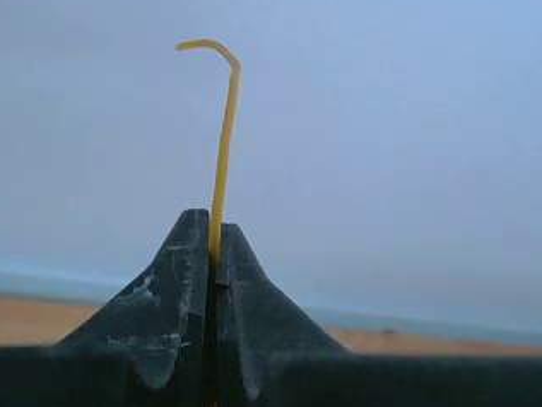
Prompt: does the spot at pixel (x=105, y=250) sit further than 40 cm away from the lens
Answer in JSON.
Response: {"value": true}

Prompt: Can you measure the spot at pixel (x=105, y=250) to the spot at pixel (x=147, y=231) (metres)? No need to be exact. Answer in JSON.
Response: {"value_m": 0.05}

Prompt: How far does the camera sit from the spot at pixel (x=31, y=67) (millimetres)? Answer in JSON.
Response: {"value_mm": 399}

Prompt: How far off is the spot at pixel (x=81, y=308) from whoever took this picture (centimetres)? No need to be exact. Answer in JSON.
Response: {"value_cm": 61}

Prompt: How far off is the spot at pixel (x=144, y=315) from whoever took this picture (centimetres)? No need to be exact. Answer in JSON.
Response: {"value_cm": 9}

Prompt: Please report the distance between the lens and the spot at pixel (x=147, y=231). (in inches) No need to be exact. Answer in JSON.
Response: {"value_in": 22}

